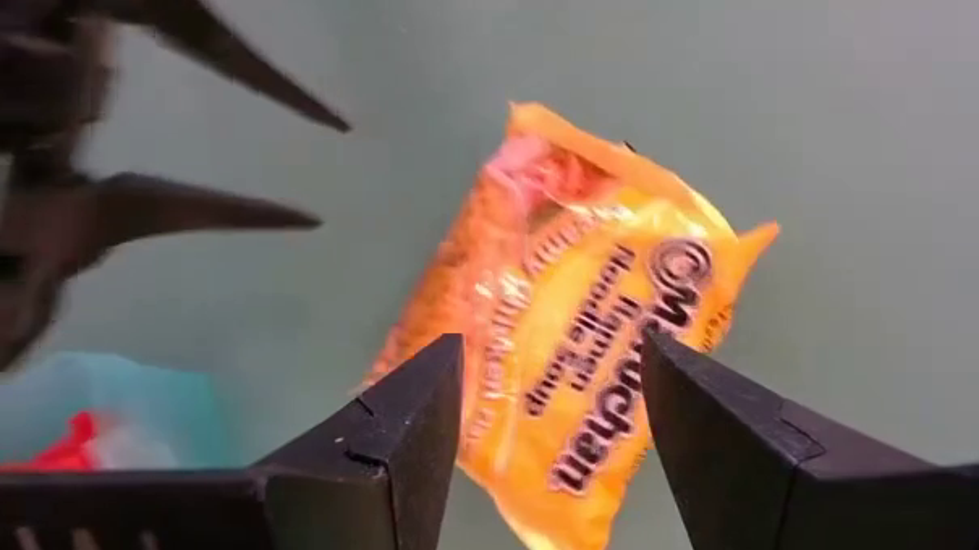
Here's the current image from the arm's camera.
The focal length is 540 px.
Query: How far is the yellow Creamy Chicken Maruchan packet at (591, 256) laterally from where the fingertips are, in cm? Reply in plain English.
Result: About 1.7 centimetres to the right.
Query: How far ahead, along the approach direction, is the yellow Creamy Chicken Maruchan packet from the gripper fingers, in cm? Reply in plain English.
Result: I'd say 9.6 centimetres.
